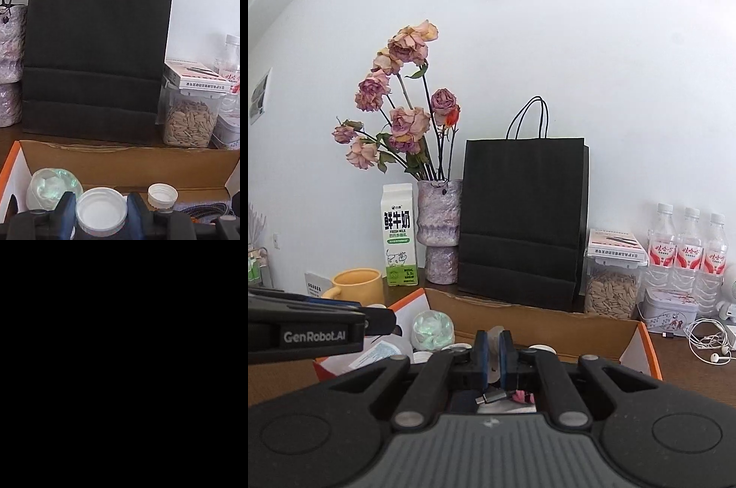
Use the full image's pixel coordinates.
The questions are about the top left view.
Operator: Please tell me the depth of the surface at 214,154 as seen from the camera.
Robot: 15.9 inches
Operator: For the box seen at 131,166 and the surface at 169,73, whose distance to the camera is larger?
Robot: the surface at 169,73
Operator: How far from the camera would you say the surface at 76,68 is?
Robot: 20.2 inches
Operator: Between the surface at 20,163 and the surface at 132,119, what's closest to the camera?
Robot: the surface at 20,163
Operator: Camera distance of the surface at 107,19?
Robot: 19.1 inches
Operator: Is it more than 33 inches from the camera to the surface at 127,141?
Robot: no
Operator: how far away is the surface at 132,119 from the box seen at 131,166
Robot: 6.4 inches
